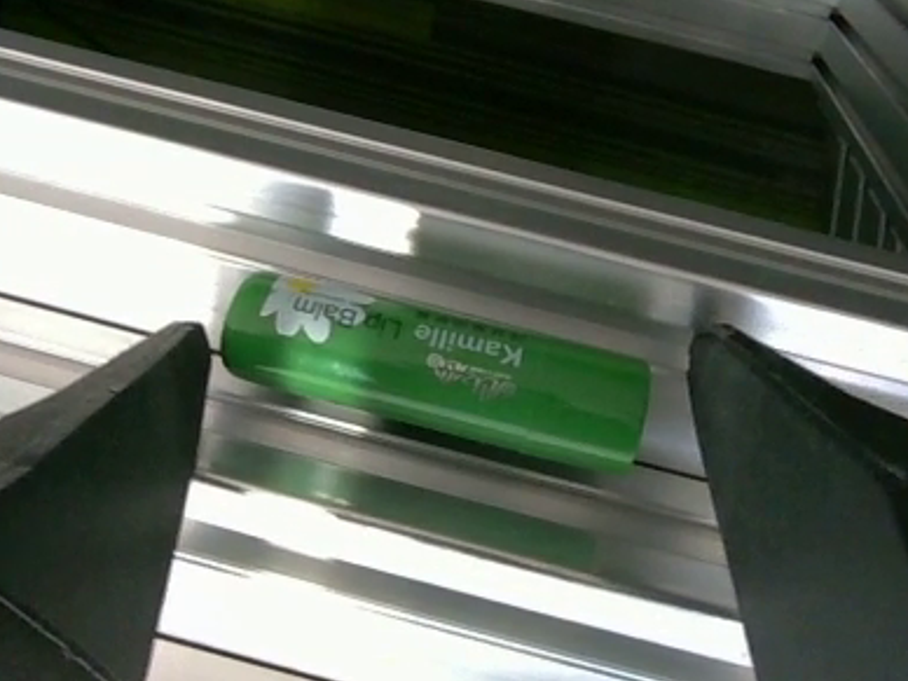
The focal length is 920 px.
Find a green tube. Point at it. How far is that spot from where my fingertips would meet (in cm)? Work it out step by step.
Where the fingertips would meet: at (446, 344), depth ≈ 14.9 cm
Green tube: at (506, 387), depth ≈ 14.1 cm
Forward = object depth - fingertip depth = 14.1 - 14.9 = -0.8 cm
Right of the fingertips ≈ 0.9 cm
Down from the fingertips ≈ 0.5 cm
Straight-line distance = √(forward² + right² + down²) = √((-0.8)² + 0.9² + 0.5²) = 1.3 cm
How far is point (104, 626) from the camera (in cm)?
10.4
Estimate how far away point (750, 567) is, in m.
0.119
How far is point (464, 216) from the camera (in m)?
0.148
